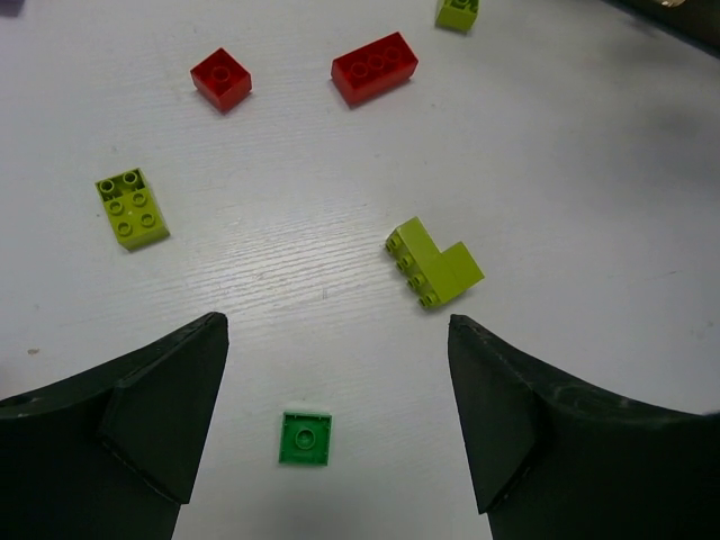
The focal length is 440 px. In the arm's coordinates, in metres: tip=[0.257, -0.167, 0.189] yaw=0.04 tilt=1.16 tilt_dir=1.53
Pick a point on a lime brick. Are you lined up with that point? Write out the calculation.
Lime brick: at (456, 19)
Where the gripper would land if lowered vertically: (300, 361)
Offset right in the picture: about 0.123 m
Offset up in the picture: about 0.292 m
Picture right, in the arm's axes = (cos(yaw), sin(yaw)) = (cos(0.04), sin(0.04)) = (0.999, 0.040)
Picture up, in the arm's axes = (-sin(yaw), cos(yaw)) = (-0.040, 0.999)
Move = offset right * picture right + offset up * picture up = 0.123 * (0.999, 0.040) + 0.292 * (-0.040, 0.999) = (0.111, 0.297) m
New position = tip + move = (0.257, -0.167) + (0.111, 0.297) = (0.368, 0.130) m
Distance to move = sqrt(0.111^2 + 0.297^2) = 0.317 m
Lined up (within 0.02 m)? 0.317 >= 0.02, so no
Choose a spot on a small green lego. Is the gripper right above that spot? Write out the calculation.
Small green lego: at (126, 196)
Where the gripper would land if lowered vertically: (300, 361)
Offset right in the picture: about -0.125 m
Offset up in the picture: about 0.108 m
Picture right, in the arm's axes = (cos(yaw), sin(yaw)) = (cos(0.04), sin(0.04)) = (0.999, 0.040)
Picture up, in the arm's axes = (-sin(yaw), cos(yaw)) = (-0.040, 0.999)
Move = offset right * picture right + offset up * picture up = -0.125 * (0.999, 0.040) + 0.108 * (-0.040, 0.999) = (-0.129, 0.103) m
New position = tip + move = (0.257, -0.167) + (-0.129, 0.103) = (0.128, -0.064) m
Distance to move = sqrt((-0.129)^2 + 0.103^2) = 0.165 m
Lined up (within 0.02 m)? 0.165 >= 0.02, so no
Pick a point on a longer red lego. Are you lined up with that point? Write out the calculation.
Longer red lego: at (371, 70)
Where the gripper would land if lowered vertically: (300, 361)
Offset right in the picture: about 0.046 m
Offset up in the picture: about 0.226 m
Picture right, in the arm's axes = (cos(yaw), sin(yaw)) = (cos(0.04), sin(0.04)) = (0.999, 0.040)
Picture up, in the arm's axes = (-sin(yaw), cos(yaw)) = (-0.040, 0.999)
Move = offset right * picture right + offset up * picture up = 0.046 * (0.999, 0.040) + 0.226 * (-0.040, 0.999) = (0.037, 0.228) m
New position = tip + move = (0.257, -0.167) + (0.037, 0.228) = (0.294, 0.061) m
Distance to move = sqrt(0.037^2 + 0.228^2) = 0.231 m
Lined up (within 0.02 m)? 0.231 >= 0.02, so no
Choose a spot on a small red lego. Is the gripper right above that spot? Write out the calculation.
Small red lego: at (221, 79)
Where the gripper would land if lowered vertically: (300, 361)
Offset right in the picture: about -0.070 m
Offset up in the picture: about 0.210 m
Picture right, in the arm's axes = (cos(yaw), sin(yaw)) = (cos(0.04), sin(0.04)) = (0.999, 0.040)
Picture up, in the arm's axes = (-sin(yaw), cos(yaw)) = (-0.040, 0.999)
Move = offset right * picture right + offset up * picture up = -0.070 * (0.999, 0.040) + 0.210 * (-0.040, 0.999) = (-0.078, 0.207) m
New position = tip + move = (0.257, -0.167) + (-0.078, 0.207) = (0.179, 0.040) m
Distance to move = sqrt((-0.078)^2 + 0.207^2) = 0.221 m
Lined up (within 0.02 m)? 0.221 >= 0.02, so no
